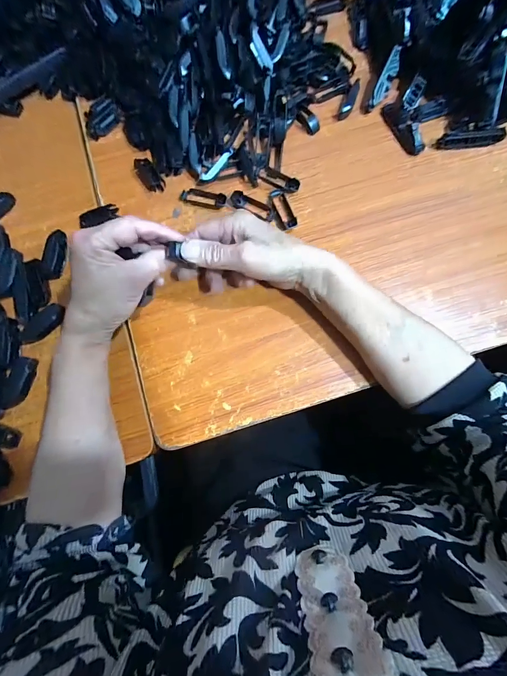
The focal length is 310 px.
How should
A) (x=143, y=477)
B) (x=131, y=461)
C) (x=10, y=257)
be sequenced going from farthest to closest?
(x=143, y=477), (x=10, y=257), (x=131, y=461)

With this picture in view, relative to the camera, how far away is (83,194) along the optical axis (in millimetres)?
389

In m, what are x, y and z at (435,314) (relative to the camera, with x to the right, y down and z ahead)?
(0.200, -0.026, 0.340)

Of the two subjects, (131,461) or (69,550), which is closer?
(69,550)

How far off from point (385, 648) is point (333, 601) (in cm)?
4.0

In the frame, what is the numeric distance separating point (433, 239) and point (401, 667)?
14.97 inches

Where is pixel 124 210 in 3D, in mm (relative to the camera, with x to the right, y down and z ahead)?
(-157, -156, 378)

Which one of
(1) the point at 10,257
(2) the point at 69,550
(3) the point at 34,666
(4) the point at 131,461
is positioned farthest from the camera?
(1) the point at 10,257

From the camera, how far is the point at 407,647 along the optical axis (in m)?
0.156

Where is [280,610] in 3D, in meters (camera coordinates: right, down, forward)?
(0.018, 0.176, 0.200)

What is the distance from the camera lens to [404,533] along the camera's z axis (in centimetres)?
22.3

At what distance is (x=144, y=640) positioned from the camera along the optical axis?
211 mm

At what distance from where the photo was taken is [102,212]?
1.210 feet

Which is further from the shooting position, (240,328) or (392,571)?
(240,328)

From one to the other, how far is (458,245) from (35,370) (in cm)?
50.8

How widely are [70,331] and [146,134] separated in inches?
11.03

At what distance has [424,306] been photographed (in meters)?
0.343

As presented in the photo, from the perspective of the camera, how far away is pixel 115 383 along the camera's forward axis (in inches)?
13.44

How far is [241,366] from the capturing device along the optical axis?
0.337 m

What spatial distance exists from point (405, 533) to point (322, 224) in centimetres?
31.4

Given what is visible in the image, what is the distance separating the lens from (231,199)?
1.222ft

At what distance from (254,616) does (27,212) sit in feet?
1.564
